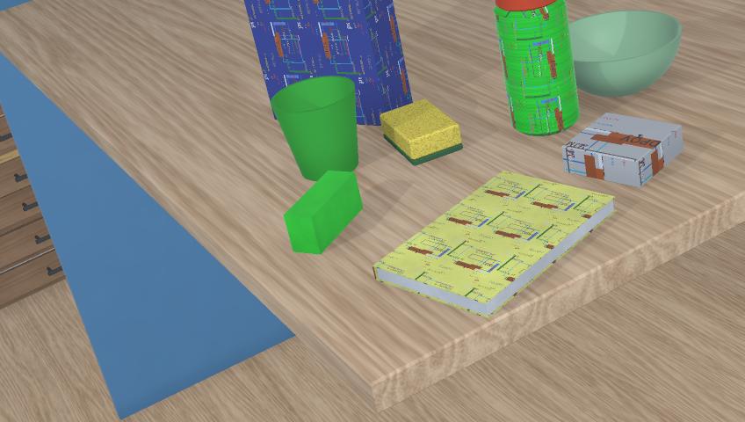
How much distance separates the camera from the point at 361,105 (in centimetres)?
130.4

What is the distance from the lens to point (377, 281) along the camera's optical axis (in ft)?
3.368

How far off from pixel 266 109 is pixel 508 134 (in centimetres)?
32.6

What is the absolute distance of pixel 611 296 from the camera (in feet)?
8.022

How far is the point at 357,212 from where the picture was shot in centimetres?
113.9

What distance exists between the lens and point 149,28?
69.84 inches

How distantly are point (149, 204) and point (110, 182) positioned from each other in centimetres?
9.3

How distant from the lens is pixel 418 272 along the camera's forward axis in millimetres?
997

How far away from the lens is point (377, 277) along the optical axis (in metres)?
1.028

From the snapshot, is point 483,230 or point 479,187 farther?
point 479,187

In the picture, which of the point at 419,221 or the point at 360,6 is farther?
the point at 360,6

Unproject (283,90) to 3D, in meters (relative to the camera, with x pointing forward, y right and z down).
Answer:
(1.227, -0.092, -0.123)

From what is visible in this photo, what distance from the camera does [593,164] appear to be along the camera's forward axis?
3.616ft

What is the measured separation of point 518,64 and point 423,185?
152 mm

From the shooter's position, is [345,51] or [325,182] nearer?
[325,182]

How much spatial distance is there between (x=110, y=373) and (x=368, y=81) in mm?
1279

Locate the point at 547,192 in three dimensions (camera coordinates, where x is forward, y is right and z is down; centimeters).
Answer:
(107.3, 15.8, -1.6)
